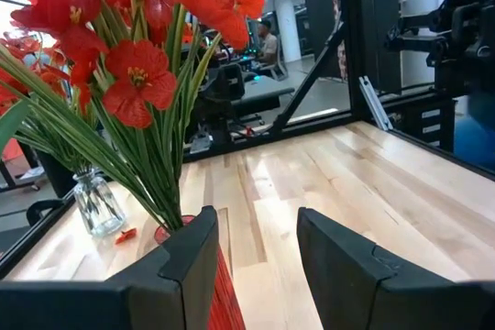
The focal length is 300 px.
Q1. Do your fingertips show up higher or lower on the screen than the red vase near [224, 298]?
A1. higher

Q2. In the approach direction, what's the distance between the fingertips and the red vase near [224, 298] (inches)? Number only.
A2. 3.2

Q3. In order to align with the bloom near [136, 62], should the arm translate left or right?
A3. left

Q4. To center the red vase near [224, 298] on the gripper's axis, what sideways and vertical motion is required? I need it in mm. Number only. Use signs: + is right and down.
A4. [-16, 116]

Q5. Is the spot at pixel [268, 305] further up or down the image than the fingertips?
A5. down

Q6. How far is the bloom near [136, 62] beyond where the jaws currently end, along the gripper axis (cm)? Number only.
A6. 3.6

